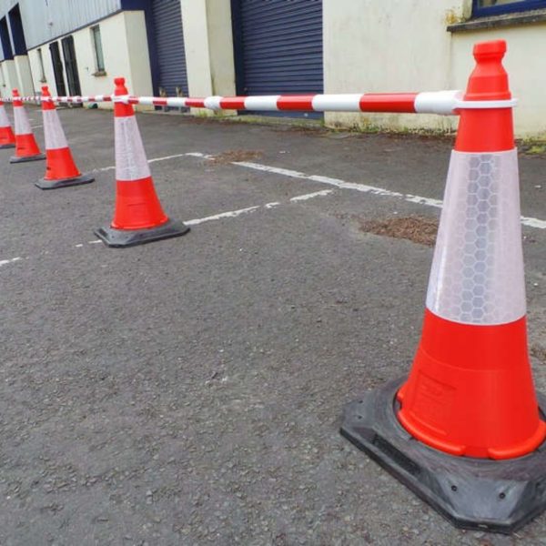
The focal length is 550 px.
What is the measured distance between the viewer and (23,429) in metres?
2.10

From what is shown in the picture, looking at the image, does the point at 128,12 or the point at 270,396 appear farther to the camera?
the point at 128,12

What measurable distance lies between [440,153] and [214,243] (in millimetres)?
3899

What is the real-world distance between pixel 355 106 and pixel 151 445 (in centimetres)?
155

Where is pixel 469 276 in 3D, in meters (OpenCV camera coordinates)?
(0.61, 0.01, 1.72)

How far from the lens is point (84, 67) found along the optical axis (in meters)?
21.4

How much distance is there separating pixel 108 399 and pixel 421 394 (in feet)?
4.09

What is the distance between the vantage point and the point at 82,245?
14.1 feet

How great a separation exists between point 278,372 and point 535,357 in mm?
1117

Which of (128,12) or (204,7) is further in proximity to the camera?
(128,12)

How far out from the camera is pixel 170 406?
86.4 inches

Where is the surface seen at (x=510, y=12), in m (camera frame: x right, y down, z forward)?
(2.96, -3.26, 6.88)

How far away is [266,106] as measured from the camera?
3.02m

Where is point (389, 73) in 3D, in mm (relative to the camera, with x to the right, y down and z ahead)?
(1769, -3045, 8398)

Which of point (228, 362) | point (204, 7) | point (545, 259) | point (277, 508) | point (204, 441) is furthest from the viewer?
point (204, 7)

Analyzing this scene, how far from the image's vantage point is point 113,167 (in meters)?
7.75

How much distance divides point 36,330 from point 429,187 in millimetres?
3852

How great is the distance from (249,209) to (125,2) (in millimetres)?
14545

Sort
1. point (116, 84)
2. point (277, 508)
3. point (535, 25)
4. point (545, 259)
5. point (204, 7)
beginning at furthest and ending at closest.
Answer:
point (204, 7) → point (535, 25) → point (116, 84) → point (545, 259) → point (277, 508)

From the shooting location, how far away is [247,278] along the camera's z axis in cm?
347

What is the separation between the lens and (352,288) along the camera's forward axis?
3215 mm

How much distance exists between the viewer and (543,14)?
20.5 feet

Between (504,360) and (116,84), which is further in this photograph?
(116,84)
